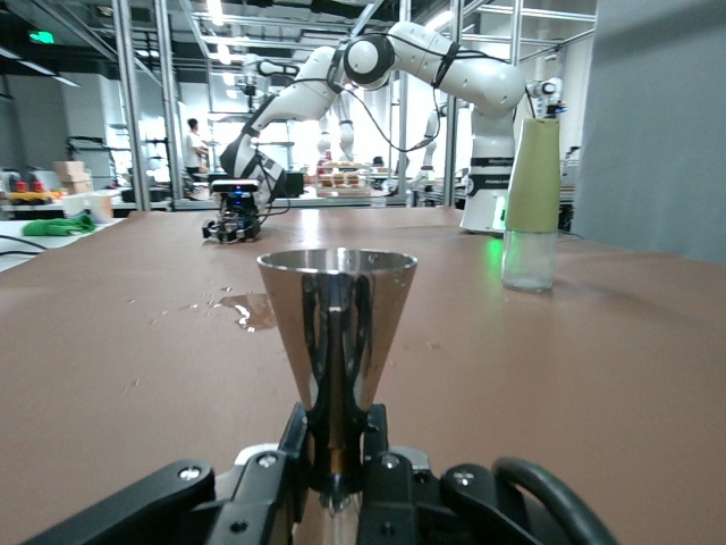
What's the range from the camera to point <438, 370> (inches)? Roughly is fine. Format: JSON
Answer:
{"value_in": 15}
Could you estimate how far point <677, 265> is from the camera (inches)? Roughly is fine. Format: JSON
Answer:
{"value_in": 30}
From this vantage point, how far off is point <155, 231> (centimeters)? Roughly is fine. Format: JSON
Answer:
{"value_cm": 118}
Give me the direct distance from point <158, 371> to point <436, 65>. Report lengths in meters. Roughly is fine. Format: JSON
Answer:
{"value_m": 0.93}
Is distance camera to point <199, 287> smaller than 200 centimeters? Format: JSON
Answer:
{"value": true}
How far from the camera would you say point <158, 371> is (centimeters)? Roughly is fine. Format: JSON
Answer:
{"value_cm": 38}
